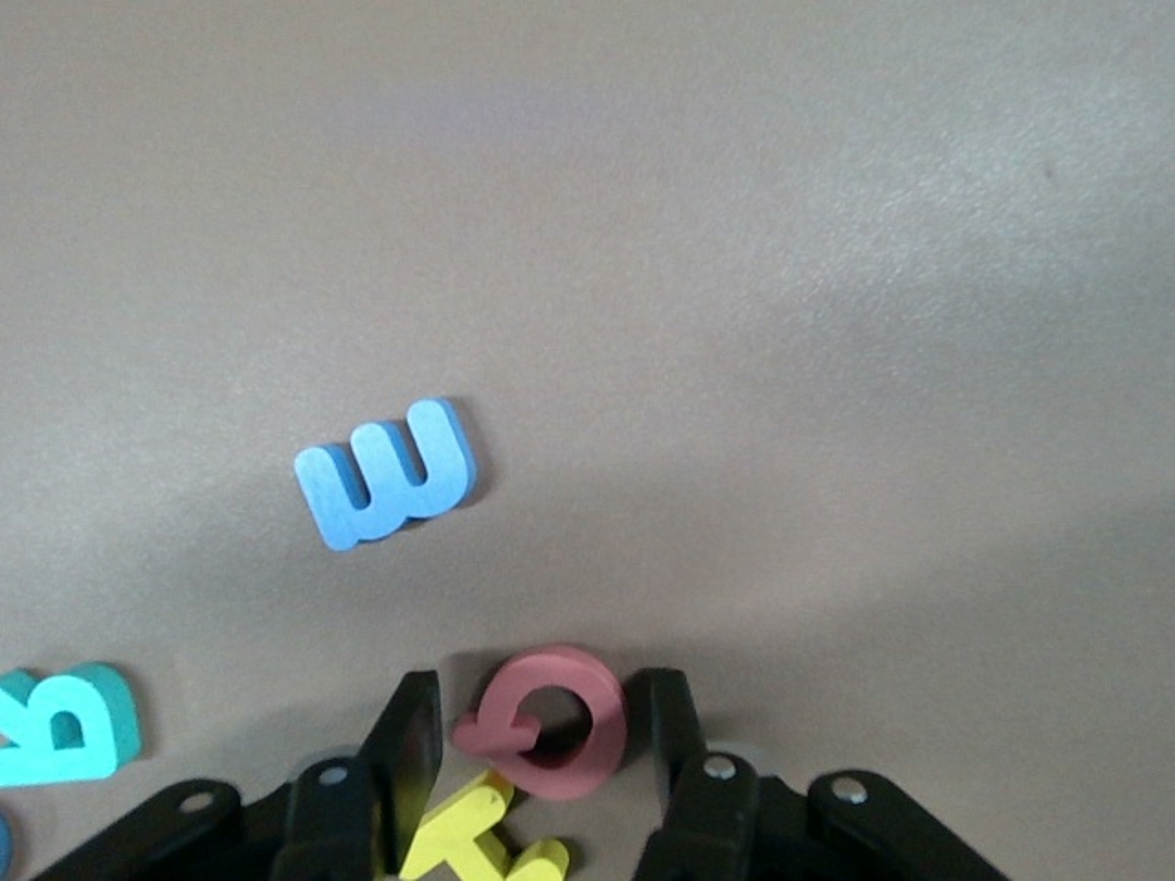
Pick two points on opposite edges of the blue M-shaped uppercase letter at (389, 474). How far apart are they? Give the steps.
Physical span ≈ 3.7 cm
Opposite edges: (311, 508), (465, 442)
Span in the image = sqrt((465 - 311)^2 + (508 - 442)^2) = 168 px
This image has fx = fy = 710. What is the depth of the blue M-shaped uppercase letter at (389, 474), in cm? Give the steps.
Distance from the camera = focal length * physical span / span in the image = 710 * 3.7 / 168 = 15.6 cm
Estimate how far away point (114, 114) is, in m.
0.162
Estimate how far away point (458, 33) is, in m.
0.153
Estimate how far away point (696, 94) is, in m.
0.149
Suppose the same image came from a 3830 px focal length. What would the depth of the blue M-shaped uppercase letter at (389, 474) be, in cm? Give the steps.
Distance from the camera = focal length * physical span / span in the image = 3830 * 3.7 / 168 = 84.4 cm
